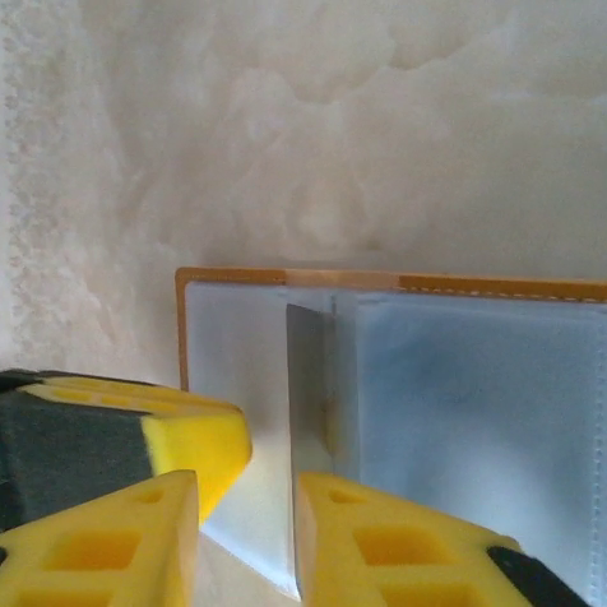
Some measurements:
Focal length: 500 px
**Question:** does the card holder at (481, 409) fall within 10 centimeters of gripper tips
(yes/no)
**Answer:** Yes

